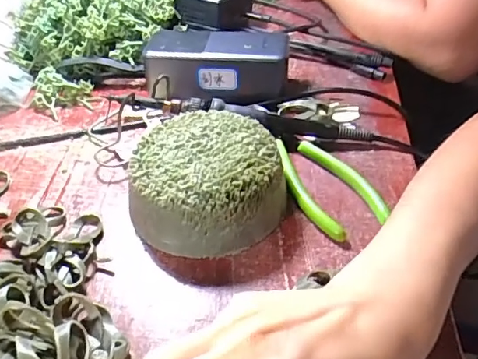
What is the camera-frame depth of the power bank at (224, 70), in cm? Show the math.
Edges: (143, 63), (288, 67)
True span parallel to the image plane: about 13.6 cm
Apparent span = sqrt((288 - 143)^2 + (67 - 63)^2) = 145 px
Focal length: about 490 px
Distance = focal length * true span / apparent span = 490 * 13.6 / 145 = 46.0 cm
